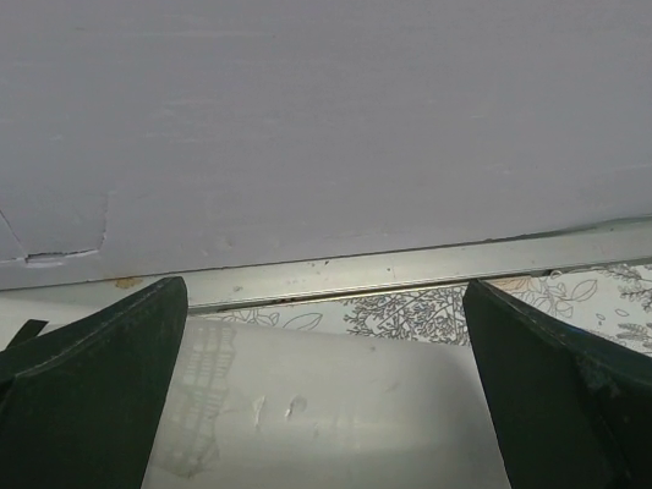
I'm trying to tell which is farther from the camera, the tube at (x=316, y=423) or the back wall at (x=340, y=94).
back wall

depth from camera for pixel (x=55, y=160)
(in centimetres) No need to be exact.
18

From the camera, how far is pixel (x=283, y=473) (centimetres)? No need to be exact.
13

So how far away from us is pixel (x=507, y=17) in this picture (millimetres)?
164

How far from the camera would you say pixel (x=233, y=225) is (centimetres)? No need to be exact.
23

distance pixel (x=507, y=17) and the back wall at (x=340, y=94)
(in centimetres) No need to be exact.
6

